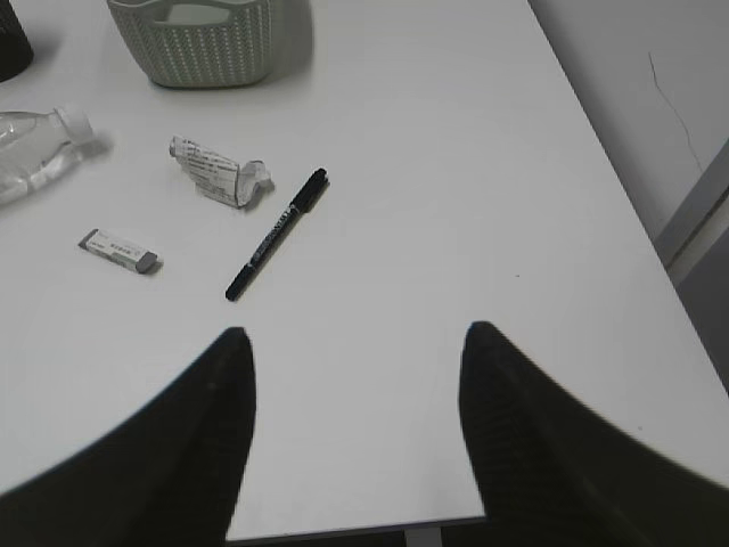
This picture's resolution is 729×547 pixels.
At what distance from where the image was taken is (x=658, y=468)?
7.0cm

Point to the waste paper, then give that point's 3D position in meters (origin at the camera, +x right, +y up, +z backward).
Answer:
[218,170], at (-0.112, 0.062, -0.423)

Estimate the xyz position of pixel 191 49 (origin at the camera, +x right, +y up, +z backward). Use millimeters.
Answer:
(-151, 175, -486)

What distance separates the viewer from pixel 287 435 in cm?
33.4

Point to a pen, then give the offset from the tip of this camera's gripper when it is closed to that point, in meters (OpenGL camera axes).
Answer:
(276, 234), offset (-0.067, 0.039, -0.297)

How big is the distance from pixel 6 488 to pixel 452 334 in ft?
0.91

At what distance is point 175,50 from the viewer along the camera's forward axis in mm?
486

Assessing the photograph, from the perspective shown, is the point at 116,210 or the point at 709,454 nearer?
the point at 709,454

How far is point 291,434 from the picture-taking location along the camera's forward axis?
1.097 ft

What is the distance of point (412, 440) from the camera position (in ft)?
1.09

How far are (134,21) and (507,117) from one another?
0.33 meters

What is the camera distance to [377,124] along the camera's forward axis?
0.51 meters

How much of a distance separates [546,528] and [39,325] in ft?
1.27

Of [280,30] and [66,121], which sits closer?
[66,121]

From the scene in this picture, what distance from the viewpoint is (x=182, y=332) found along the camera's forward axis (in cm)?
37.4

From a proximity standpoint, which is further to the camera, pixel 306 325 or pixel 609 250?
pixel 609 250

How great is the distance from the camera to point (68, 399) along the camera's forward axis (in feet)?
1.13

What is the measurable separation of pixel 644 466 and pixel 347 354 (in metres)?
0.30

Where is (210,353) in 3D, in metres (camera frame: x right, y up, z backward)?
(-0.029, -0.019, -0.103)
